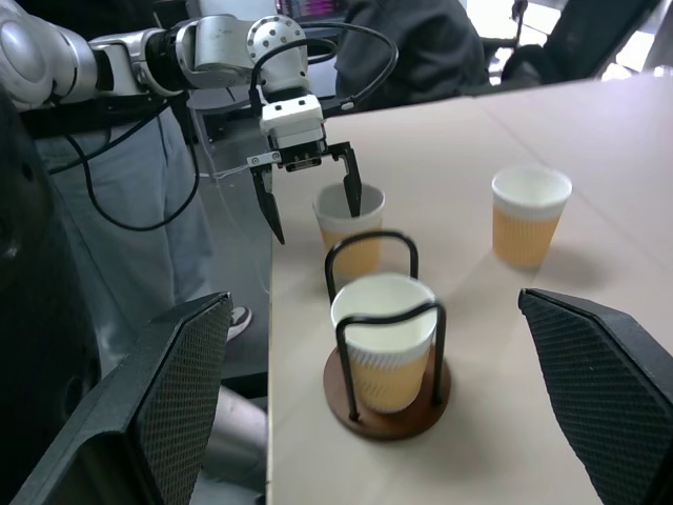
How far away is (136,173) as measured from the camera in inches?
29.16

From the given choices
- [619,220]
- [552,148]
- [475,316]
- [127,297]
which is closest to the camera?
[475,316]

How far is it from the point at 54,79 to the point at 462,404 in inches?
18.08

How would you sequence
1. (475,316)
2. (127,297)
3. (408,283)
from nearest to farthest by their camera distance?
(408,283) → (475,316) → (127,297)

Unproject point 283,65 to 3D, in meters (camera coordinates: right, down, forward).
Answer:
(-0.046, -0.178, 0.393)

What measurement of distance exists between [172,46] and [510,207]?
377 mm

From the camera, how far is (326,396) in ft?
1.101

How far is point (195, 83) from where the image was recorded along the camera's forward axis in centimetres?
44.1

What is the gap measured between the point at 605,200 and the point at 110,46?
59.4 centimetres

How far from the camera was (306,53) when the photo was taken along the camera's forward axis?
1.342 feet

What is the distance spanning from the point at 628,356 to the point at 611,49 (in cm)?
118.7

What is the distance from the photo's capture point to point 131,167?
73.1 centimetres

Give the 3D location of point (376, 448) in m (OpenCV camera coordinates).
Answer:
(0.033, 0.144, 0.303)

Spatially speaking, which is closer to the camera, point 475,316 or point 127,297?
point 475,316

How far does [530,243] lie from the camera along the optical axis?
1.371 feet

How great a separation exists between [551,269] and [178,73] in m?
0.447

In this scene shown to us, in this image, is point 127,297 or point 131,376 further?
point 127,297

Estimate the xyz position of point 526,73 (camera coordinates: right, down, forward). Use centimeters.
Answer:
(56.1, -51.9, 118.2)

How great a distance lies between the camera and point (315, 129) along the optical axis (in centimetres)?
36.6

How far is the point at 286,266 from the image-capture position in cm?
47.2

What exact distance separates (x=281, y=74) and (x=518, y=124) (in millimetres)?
481

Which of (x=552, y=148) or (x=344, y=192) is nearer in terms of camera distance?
(x=344, y=192)

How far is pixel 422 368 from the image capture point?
0.283m
